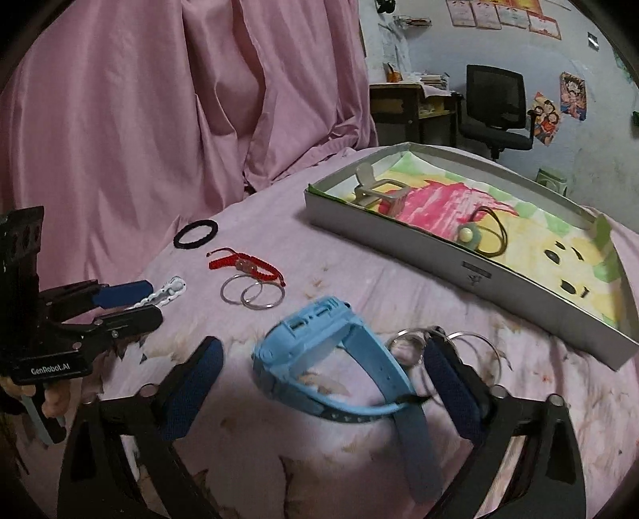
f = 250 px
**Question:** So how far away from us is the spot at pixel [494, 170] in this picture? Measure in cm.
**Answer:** 27.6 centimeters

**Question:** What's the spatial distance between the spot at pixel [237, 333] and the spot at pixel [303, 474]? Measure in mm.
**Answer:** 84 millimeters

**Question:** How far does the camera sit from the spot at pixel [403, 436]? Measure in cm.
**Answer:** 8.7 centimeters

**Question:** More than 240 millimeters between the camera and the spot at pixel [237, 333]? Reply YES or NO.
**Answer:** NO

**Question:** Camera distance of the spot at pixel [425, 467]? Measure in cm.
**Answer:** 7.2 centimeters

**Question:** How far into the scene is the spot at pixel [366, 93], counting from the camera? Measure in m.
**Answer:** 0.800 meters

